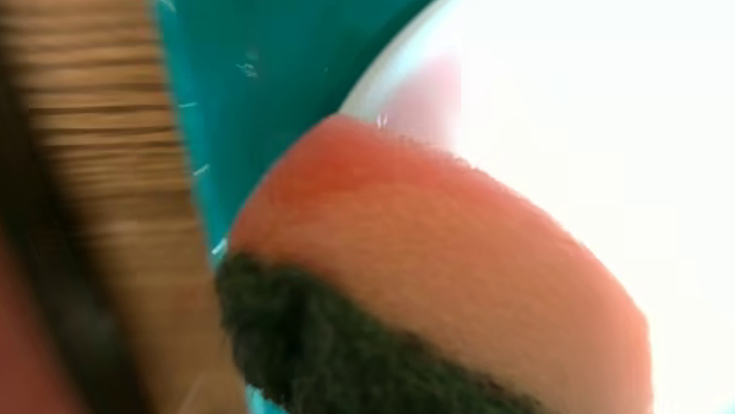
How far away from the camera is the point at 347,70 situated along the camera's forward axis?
13.2 cm

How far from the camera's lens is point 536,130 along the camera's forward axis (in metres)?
0.138

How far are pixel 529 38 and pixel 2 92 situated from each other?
0.126 metres

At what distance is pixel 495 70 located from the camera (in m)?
0.131

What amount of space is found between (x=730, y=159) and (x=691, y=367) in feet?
0.239

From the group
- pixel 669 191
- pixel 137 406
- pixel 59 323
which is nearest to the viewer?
pixel 669 191

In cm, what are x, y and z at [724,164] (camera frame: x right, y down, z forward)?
(9.1, -1.1, 14.2)

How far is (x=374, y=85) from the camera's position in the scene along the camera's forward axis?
0.432 feet

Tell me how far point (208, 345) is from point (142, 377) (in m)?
0.029

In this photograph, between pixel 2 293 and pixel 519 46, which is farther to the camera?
pixel 2 293

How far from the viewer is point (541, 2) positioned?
0.405ft

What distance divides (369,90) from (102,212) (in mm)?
82

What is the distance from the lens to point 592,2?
4.86 inches

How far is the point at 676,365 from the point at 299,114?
14.3 cm

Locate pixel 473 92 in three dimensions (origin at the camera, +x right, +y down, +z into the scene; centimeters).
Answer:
(2.5, -2.7, 13.3)

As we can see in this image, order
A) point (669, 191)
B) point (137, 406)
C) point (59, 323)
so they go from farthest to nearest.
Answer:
point (137, 406), point (59, 323), point (669, 191)

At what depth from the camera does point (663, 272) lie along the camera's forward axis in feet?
0.517

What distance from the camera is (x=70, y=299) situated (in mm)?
164

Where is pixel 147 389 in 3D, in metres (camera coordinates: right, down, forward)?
(-0.076, 0.063, 0.184)

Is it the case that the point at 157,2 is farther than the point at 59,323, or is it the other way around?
the point at 59,323

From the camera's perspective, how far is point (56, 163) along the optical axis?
5.60 inches
